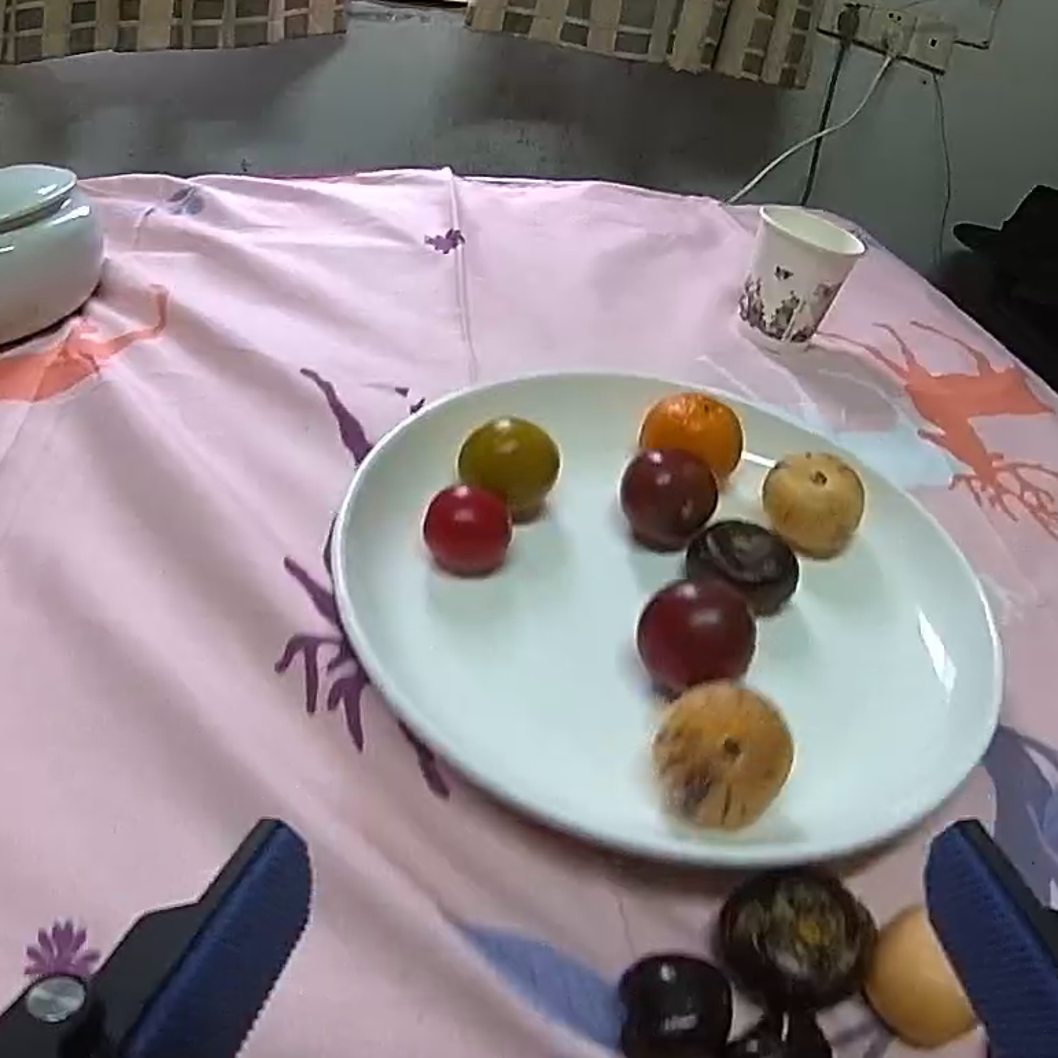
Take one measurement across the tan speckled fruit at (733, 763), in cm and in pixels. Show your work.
Actual size ≈ 4.2 cm
Opposite edges: (658, 729), (783, 786)
Size in pixels = √((783 − 658)² + (786 − 729)²) = 137 px
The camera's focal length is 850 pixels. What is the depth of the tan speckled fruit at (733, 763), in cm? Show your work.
Depth = focal length × actual size / size in pixels = 850 × 4.2 / 137 = 26.1 cm
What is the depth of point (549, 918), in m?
0.229
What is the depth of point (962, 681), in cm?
30.8
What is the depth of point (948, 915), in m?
0.104
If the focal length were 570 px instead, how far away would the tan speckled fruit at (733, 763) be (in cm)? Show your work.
Depth = focal length × actual size / size in pixels = 570 × 4.2 / 137 = 17.5 cm
